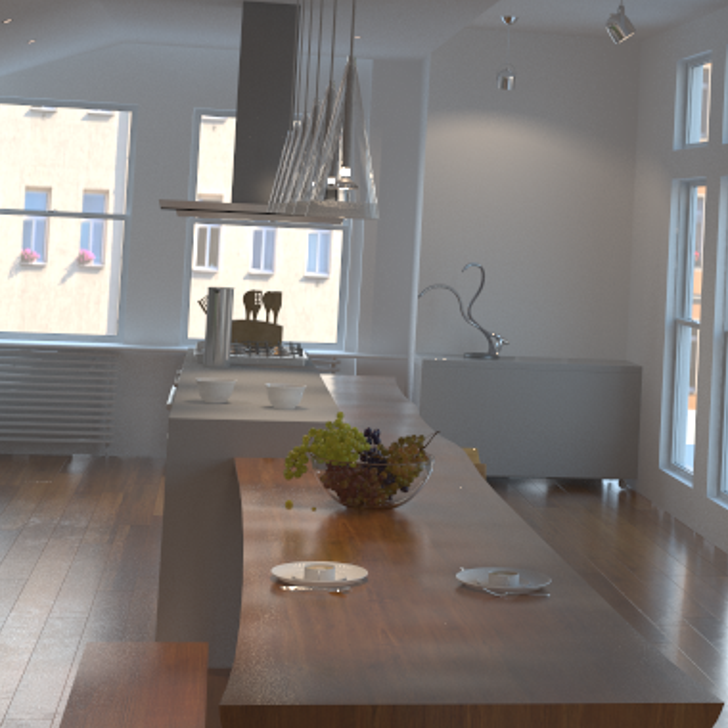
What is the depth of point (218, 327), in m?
7.594
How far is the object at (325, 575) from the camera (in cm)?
391.2
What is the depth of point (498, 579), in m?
3.935
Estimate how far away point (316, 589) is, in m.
3.770
